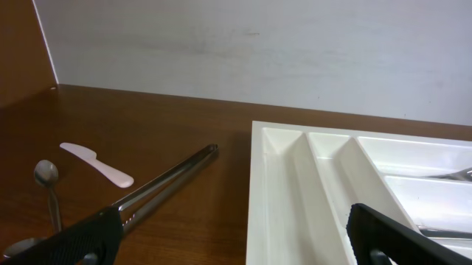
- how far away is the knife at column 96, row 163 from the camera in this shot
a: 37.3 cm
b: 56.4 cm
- a
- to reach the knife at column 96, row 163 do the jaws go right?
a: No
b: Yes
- a
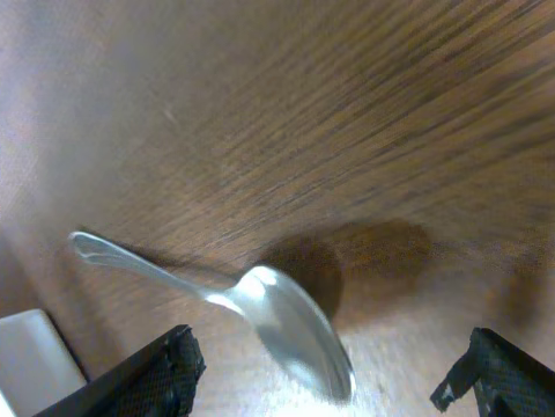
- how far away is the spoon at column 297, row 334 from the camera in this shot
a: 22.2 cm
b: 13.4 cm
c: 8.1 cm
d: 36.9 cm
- b
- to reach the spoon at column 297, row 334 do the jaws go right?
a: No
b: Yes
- a
